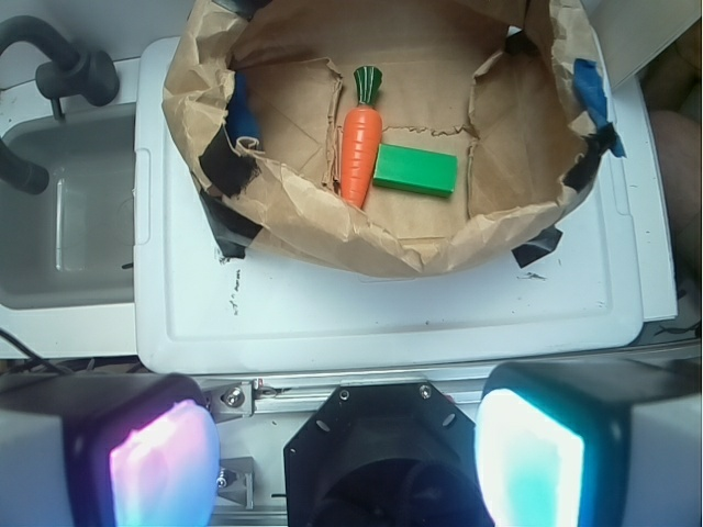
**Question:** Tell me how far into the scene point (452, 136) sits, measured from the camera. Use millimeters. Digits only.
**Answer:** 291

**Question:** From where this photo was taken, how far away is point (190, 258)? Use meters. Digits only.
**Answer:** 0.297

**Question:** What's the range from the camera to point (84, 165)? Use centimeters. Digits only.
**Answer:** 38.5

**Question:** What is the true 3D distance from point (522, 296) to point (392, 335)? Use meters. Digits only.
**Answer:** 0.107

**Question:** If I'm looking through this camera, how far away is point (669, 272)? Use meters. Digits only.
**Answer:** 0.278

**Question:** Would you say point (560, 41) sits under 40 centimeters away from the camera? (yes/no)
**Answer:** yes

